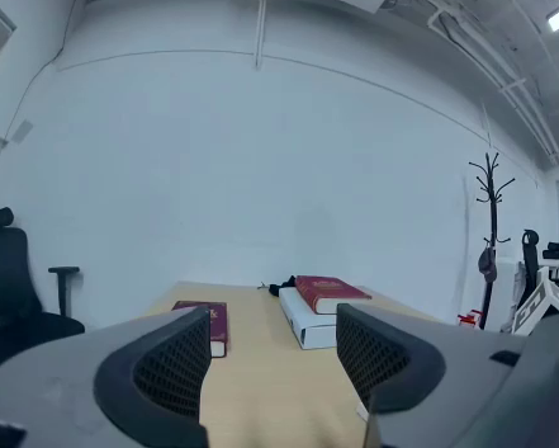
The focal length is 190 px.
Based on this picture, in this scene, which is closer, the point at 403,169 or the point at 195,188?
the point at 195,188

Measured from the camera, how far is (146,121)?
0.815 metres

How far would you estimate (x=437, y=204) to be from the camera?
116.2 cm

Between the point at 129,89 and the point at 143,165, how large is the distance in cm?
52.4

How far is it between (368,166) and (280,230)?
2.108 ft

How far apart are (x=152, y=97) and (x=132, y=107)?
5.09 inches

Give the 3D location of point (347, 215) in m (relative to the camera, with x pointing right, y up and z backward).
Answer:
(0.372, 0.046, -1.011)

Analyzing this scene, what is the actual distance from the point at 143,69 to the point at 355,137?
1364mm

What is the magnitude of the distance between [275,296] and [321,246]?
0.350 metres

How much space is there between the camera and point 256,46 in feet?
3.025

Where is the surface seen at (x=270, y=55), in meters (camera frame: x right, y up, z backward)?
(-0.051, 1.055, -0.952)

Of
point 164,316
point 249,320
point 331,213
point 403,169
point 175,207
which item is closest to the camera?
point 164,316

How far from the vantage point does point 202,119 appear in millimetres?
873

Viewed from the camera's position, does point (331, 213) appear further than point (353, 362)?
Yes

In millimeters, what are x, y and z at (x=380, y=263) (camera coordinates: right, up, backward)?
(595, -235, -1049)

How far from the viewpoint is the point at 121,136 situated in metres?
0.786

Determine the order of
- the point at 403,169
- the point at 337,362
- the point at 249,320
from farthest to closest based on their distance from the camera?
the point at 403,169 > the point at 249,320 > the point at 337,362

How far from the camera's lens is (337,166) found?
1006mm

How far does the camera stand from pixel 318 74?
1.008 m

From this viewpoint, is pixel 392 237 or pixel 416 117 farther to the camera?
pixel 416 117

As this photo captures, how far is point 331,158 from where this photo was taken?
100.0cm

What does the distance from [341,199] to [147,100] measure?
121.6 cm

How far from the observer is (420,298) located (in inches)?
43.93
